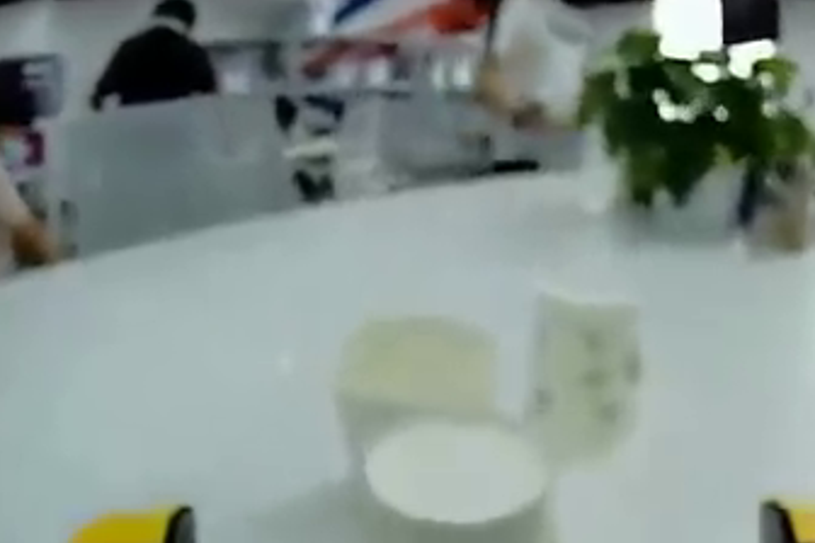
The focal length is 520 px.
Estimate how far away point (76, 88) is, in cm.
333.6
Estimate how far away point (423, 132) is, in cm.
280.8
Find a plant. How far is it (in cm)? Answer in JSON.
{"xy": [690, 119], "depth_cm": 61.6}
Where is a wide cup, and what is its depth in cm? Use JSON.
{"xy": [418, 381], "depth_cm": 19.8}
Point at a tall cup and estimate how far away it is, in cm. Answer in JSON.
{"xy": [585, 372], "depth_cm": 25.5}
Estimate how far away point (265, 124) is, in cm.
96.1
